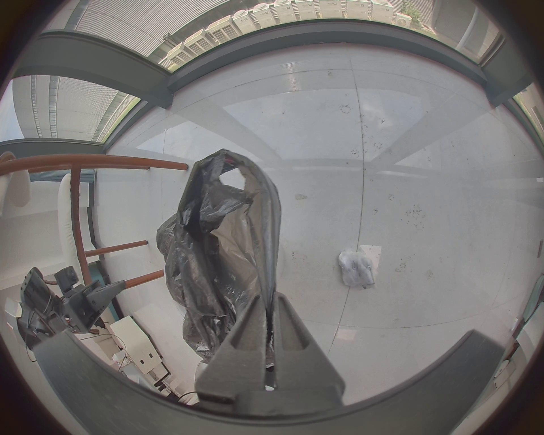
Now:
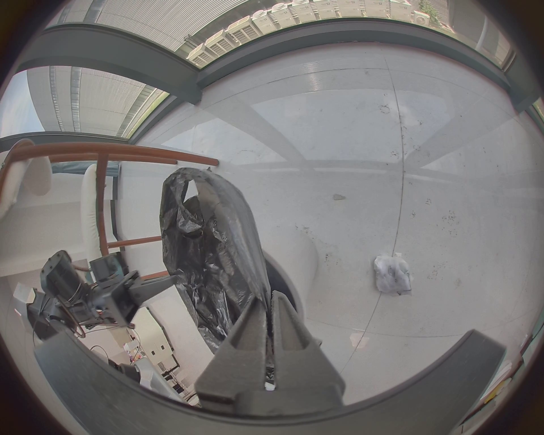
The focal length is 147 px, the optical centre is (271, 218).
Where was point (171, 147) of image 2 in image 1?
[145, 151]
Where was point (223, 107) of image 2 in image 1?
[193, 111]
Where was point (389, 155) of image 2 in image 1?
[350, 153]
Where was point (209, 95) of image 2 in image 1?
[180, 99]
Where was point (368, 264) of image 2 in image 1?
[333, 259]
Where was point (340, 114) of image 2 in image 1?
[302, 116]
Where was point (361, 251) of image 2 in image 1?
[326, 247]
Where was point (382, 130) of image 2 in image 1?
[343, 129]
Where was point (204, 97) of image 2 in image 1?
[175, 101]
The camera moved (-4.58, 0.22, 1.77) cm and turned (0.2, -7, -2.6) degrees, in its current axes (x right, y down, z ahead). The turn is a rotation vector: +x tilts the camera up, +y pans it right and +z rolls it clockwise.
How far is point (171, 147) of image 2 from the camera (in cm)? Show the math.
Same point in image 1: (145, 151)
Lens distortion: too large to triangulate
Estimated depth: about 70.1 cm
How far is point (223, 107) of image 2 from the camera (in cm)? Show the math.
Same point in image 1: (193, 111)
Lens distortion: too large to triangulate
Estimated depth: about 50.5 cm
